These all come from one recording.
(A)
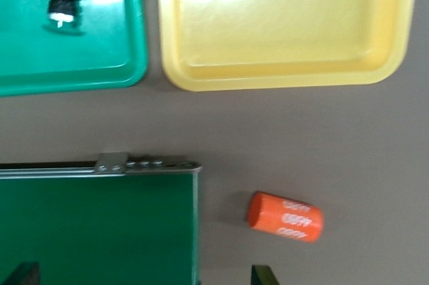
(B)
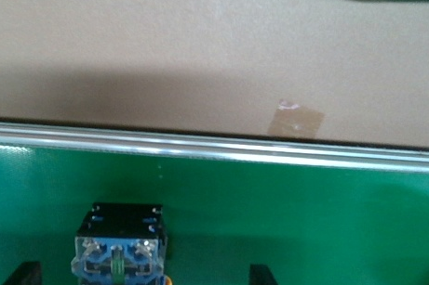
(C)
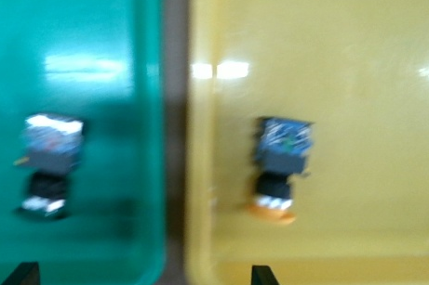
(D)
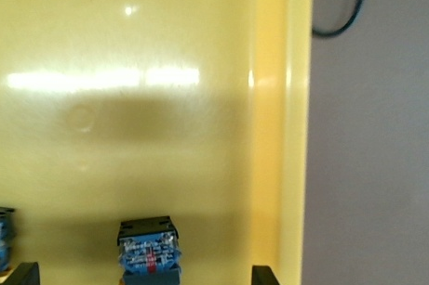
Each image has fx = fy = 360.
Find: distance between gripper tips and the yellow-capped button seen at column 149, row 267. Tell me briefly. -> It's 0.044 metres.
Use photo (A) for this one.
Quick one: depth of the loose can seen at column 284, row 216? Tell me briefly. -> Roughly 0.436 metres.
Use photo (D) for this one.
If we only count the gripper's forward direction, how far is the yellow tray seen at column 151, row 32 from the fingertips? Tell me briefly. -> That'd be 0.071 metres.
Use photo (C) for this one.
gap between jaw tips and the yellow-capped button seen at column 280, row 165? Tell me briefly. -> Around 0.143 metres, I'd say.
